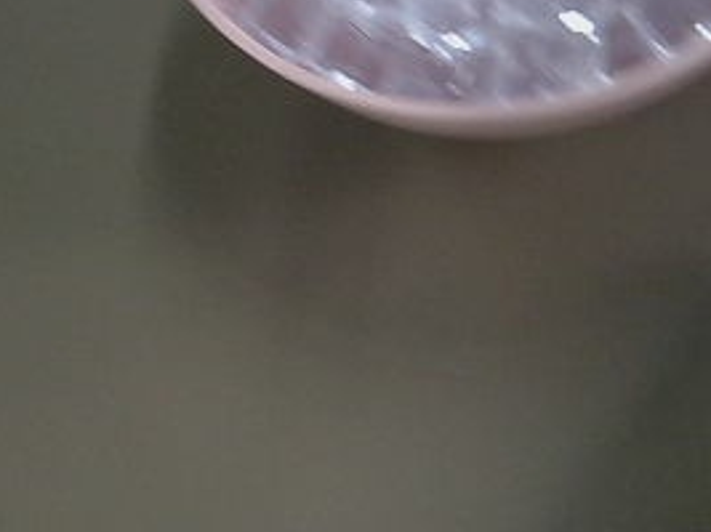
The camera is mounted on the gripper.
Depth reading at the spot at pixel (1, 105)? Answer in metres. I'd estimate 0.437 meters.
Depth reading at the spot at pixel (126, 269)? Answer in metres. I'd estimate 0.413 meters.
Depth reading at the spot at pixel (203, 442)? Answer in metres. I'd estimate 0.395 meters.
